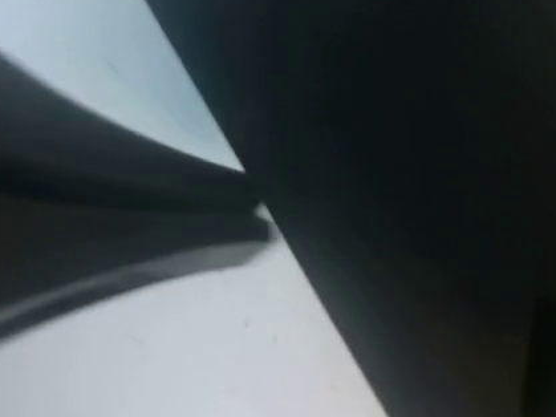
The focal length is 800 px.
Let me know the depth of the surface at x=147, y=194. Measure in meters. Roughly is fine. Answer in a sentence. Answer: The camera sees the surface at x=147, y=194 at a depth of 0.16 m.
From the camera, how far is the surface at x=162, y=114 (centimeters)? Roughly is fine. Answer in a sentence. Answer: Along the camera's viewing axis, the surface at x=162, y=114 is 23 cm out.
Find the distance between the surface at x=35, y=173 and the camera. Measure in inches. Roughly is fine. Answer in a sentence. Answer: In this image, the depth of the surface at x=35, y=173 is roughly 6 in.
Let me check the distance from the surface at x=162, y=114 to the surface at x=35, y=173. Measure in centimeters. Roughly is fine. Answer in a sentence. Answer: The surface at x=162, y=114 and the surface at x=35, y=173 are 9 cm apart.
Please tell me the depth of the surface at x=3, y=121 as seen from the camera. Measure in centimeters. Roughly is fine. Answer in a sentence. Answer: The distance between the lens and the surface at x=3, y=121 is 14 cm.
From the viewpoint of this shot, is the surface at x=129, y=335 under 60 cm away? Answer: Yes
